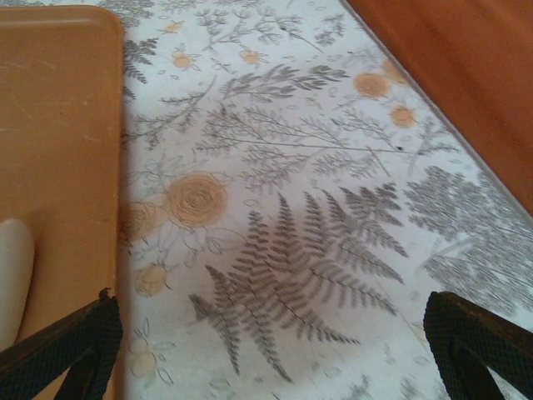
Up/down (gripper camera) from the gripper's centerline to the brown board @ (60, 52):
up
the brown board @ (60, 52) depth (from camera):
25.8 centimetres
L/R of the brown board @ (60, 52) w.r.t. gripper:
left
